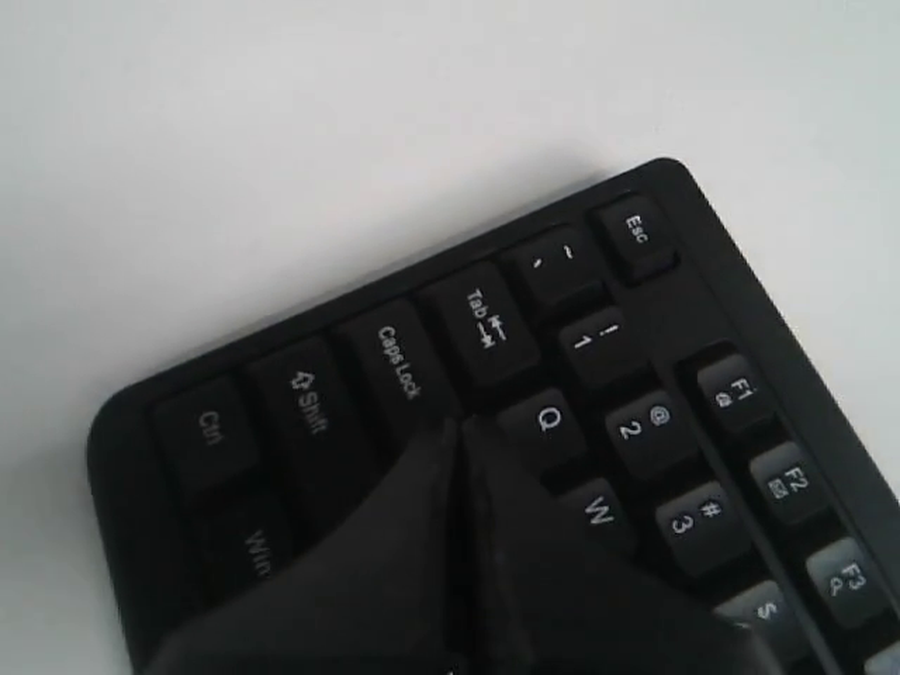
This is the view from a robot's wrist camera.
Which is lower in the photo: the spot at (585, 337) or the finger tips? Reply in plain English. In the photo, the finger tips appear lower than the spot at (585, 337).
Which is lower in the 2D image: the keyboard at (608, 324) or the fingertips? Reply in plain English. The fingertips are lower in the 2D image.
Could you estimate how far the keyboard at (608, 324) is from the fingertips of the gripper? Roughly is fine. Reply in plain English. 47 mm in a straight line.
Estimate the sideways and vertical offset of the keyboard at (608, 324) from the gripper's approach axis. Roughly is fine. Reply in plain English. Go 30 mm to the right and 23 mm up.
